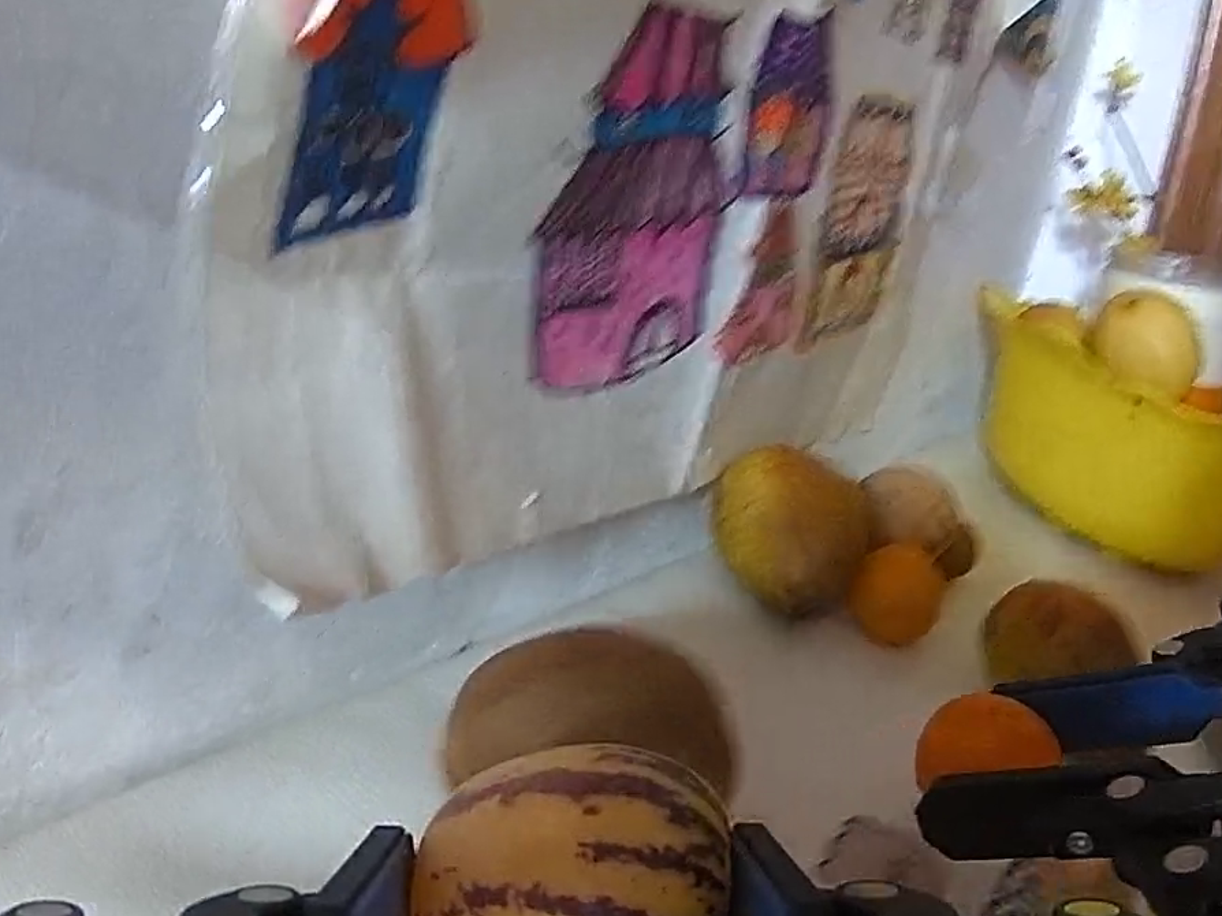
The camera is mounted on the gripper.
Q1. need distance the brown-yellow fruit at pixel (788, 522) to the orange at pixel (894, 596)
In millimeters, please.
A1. 48 millimeters

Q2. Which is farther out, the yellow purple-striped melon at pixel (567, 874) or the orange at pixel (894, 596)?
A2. the orange

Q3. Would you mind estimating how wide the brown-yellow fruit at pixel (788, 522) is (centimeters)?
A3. 5.7 centimeters

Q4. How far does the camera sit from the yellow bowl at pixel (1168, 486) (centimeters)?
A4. 42.6 centimeters

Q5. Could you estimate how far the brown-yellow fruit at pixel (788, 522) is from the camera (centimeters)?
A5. 33.0 centimeters

